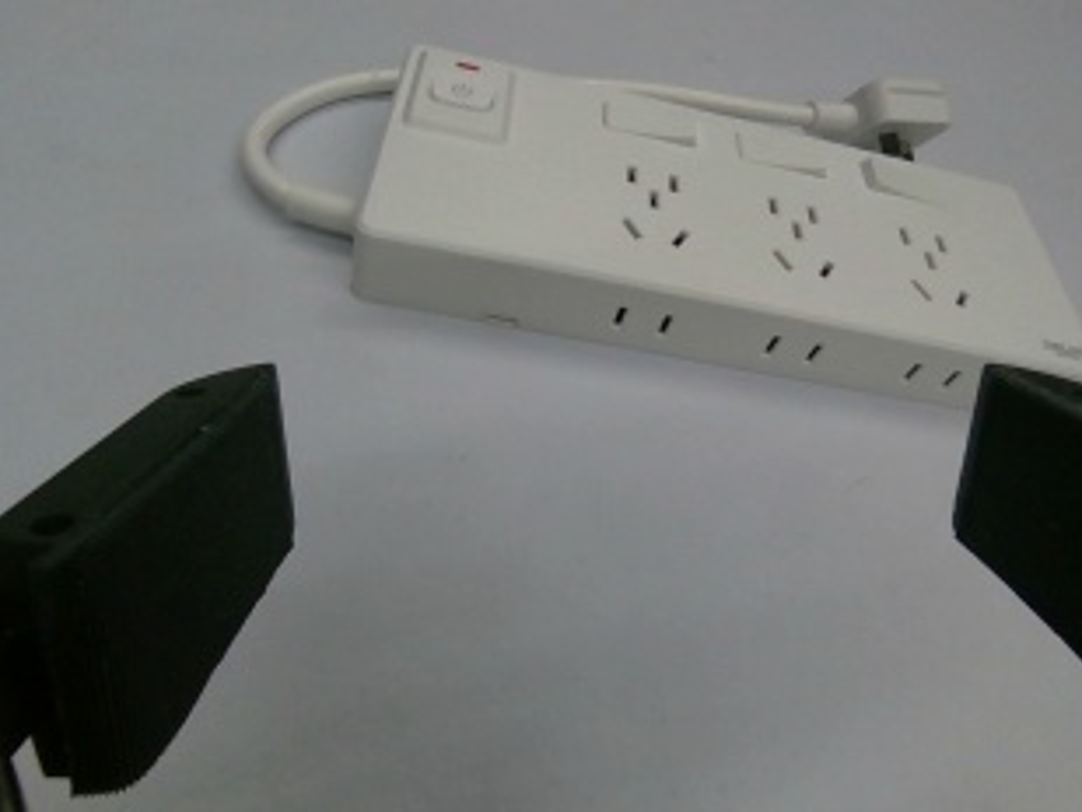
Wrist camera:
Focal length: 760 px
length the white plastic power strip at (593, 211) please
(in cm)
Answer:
20.9
